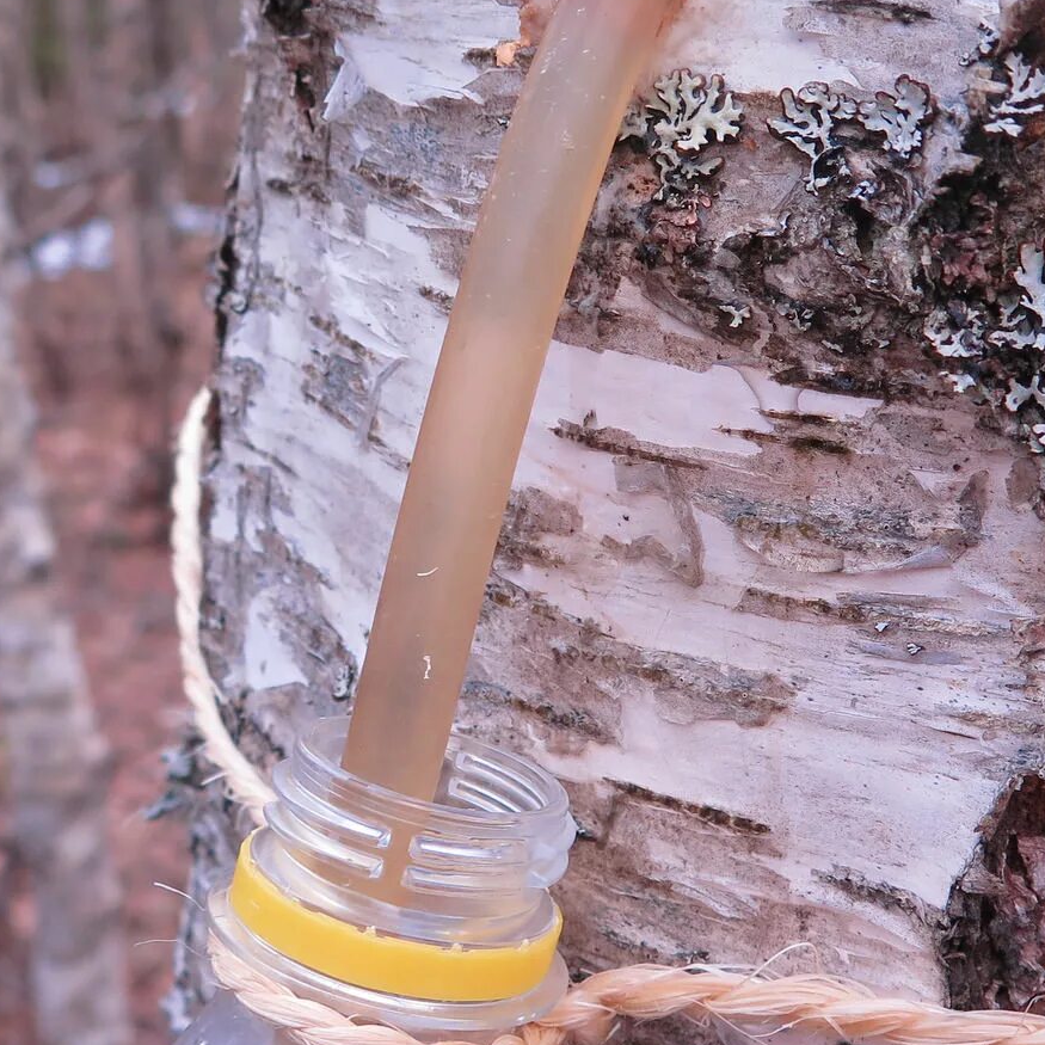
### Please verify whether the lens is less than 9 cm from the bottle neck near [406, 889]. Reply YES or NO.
NO

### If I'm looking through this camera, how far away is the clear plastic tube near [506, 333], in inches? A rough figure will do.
7 in

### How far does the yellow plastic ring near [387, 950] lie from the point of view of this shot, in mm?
169 mm

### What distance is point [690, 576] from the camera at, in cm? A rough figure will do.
19 cm

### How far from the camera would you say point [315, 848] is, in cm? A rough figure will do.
17 cm

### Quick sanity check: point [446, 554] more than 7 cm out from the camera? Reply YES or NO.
YES

